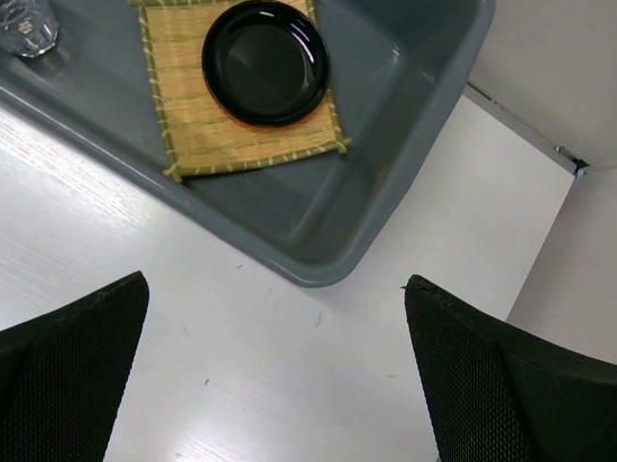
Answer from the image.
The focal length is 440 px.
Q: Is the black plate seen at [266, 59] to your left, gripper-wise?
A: Yes.
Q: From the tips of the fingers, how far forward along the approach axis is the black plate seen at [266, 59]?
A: 0.412 m.
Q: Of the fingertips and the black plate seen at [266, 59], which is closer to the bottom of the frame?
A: The fingertips.
